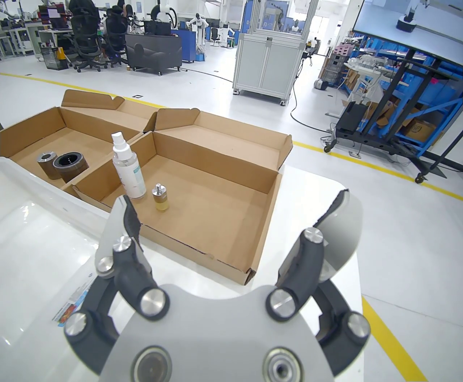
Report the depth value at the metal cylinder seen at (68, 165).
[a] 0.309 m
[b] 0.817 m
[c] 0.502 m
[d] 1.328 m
[a]
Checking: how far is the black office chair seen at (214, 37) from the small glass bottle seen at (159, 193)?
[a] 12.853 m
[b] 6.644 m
[b]
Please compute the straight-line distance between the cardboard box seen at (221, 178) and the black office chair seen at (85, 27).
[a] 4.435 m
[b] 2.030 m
[a]
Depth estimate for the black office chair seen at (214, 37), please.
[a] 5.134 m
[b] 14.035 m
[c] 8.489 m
[a]
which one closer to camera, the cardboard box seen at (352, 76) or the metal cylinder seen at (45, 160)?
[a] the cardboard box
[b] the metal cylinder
[b]
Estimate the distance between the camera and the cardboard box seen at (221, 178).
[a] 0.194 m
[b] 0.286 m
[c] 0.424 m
[c]
